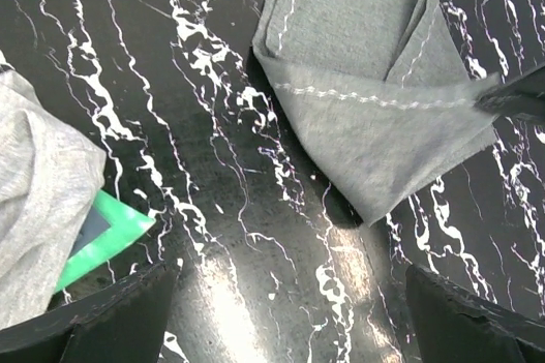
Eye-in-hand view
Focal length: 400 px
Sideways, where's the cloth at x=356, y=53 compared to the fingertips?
2.6 in to the right
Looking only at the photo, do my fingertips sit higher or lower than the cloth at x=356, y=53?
Lower
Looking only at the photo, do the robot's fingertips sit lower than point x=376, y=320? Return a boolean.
False
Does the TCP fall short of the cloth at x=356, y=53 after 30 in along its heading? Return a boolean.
False
